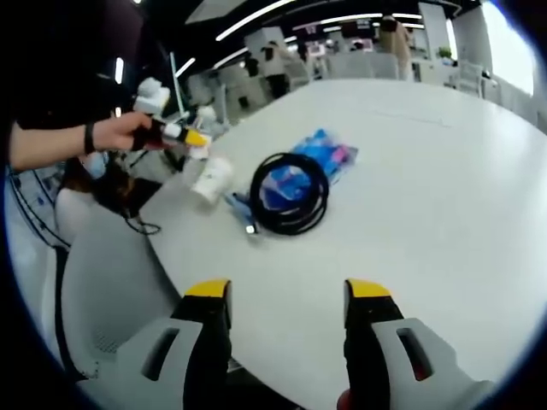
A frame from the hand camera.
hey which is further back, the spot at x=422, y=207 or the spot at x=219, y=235 The spot at x=219, y=235
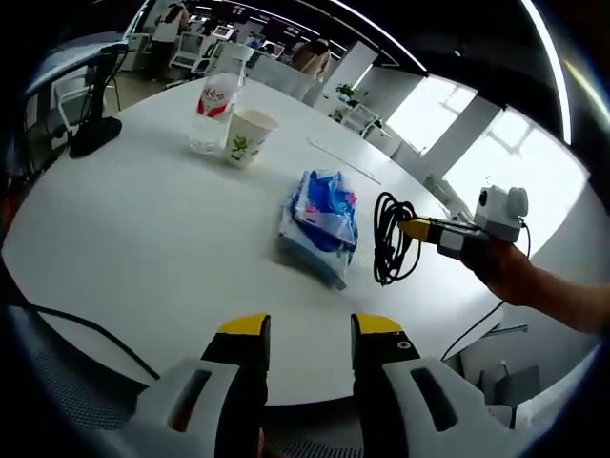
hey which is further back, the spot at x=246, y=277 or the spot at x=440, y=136 The spot at x=440, y=136
